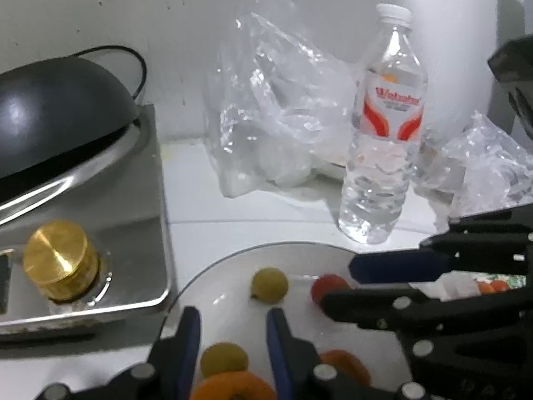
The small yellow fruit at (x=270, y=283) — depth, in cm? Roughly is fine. ~20 cm
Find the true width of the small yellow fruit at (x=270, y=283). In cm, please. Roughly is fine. ~3 cm
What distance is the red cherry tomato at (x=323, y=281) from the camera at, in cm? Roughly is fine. ~20 cm
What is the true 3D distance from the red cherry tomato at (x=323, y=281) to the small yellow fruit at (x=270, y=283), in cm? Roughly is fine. ~4 cm
